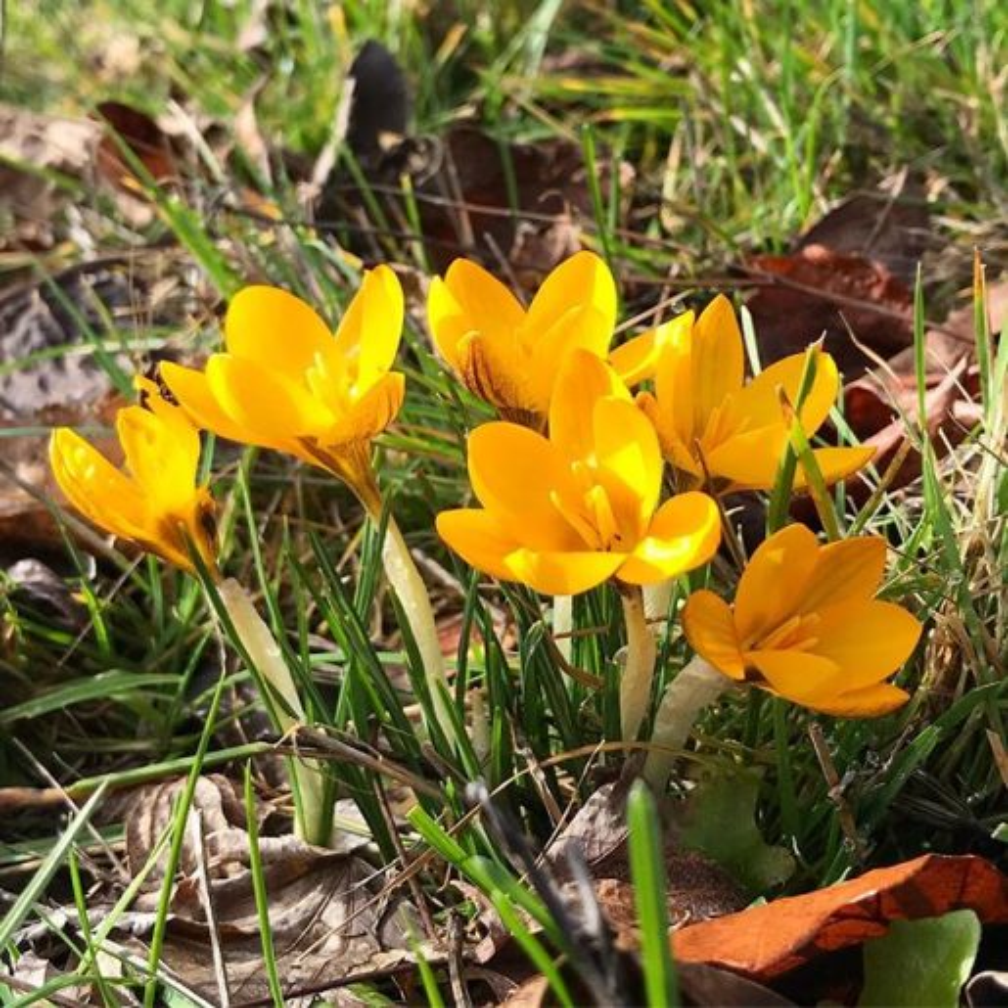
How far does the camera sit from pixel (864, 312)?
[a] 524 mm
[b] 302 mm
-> a
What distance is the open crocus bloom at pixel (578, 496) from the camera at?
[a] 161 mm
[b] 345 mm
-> b
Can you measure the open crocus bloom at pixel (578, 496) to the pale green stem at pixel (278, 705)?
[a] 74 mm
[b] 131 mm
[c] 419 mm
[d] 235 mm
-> a
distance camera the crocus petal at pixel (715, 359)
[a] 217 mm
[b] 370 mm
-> b
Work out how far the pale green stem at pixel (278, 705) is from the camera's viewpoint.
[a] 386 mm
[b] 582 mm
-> a
